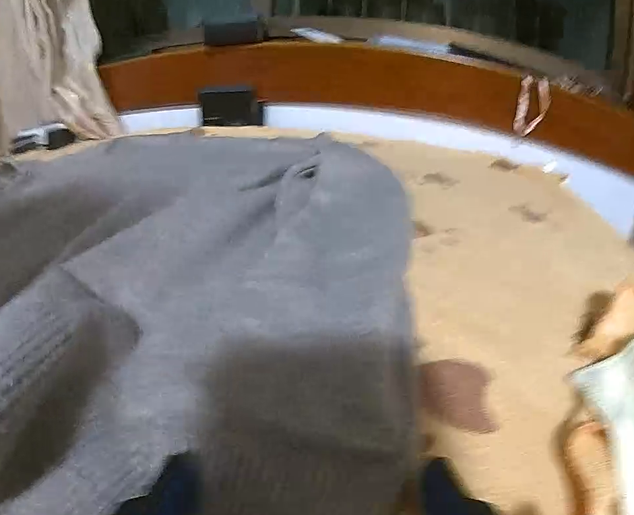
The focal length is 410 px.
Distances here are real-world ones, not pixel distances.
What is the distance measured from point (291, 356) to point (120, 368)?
69 millimetres

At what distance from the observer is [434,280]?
9.24 inches

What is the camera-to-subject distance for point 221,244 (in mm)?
238

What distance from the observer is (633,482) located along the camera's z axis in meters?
0.10

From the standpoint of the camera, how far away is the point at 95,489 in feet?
0.31

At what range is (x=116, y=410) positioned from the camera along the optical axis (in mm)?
126

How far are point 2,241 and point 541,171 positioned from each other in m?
0.73

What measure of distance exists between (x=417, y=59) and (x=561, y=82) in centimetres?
25.7

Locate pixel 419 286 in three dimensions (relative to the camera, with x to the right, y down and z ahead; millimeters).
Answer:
(57, 15, 226)

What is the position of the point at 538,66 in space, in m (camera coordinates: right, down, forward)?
(0.389, -0.370, 0.606)

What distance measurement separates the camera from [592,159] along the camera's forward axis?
59.5 centimetres

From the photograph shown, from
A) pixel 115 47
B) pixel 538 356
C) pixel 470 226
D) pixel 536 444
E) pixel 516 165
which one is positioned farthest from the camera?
pixel 115 47

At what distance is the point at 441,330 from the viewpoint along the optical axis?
7.45 inches

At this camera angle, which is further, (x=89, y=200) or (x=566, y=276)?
(x=89, y=200)

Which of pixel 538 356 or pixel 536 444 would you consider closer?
pixel 536 444

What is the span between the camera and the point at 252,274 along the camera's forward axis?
212 millimetres

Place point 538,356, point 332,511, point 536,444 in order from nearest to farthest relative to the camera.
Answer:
point 332,511
point 536,444
point 538,356

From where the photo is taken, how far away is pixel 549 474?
11.3 cm

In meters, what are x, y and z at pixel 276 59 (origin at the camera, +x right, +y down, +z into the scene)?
(-0.066, -0.352, 0.654)

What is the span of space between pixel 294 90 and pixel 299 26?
0.516 feet

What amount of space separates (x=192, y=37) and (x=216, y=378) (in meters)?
0.83

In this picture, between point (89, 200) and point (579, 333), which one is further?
point (89, 200)

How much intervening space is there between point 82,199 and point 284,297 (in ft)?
0.93
